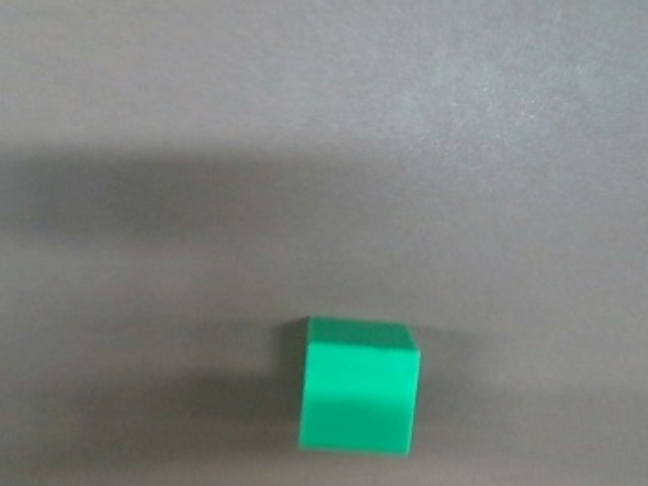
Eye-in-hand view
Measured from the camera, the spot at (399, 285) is 25 cm away.
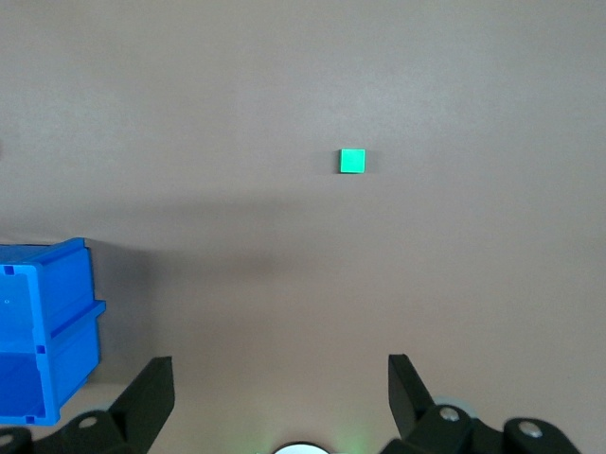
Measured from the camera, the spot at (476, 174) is 58 cm away.
